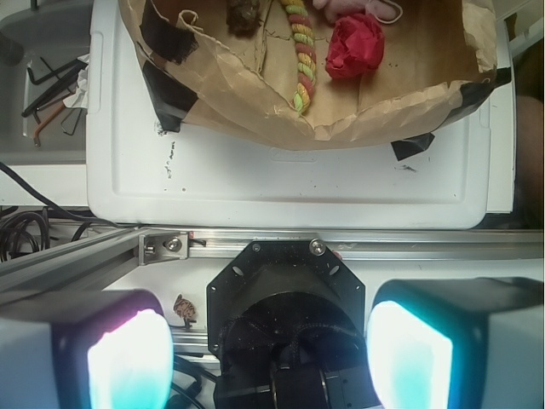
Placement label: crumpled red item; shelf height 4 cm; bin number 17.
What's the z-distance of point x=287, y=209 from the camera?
27.8 centimetres
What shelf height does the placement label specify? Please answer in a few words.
4 cm
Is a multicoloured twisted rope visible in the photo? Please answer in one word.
Yes
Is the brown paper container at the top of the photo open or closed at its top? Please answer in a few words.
It is open.
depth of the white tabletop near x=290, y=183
27.8 centimetres
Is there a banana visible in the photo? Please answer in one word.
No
